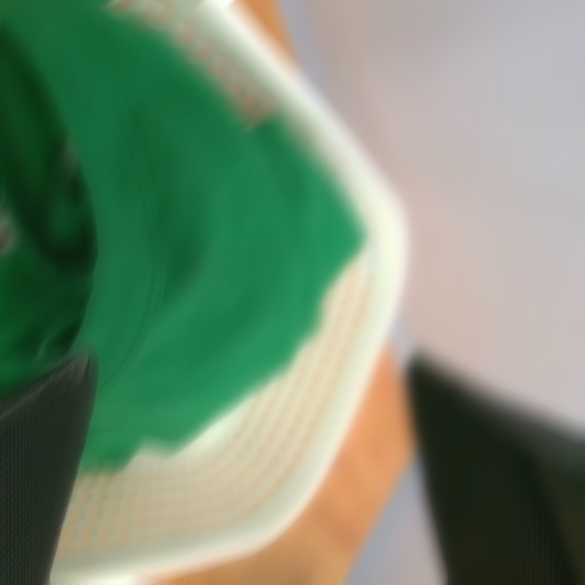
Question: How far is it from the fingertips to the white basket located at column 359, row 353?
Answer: Roughly 25.3 cm

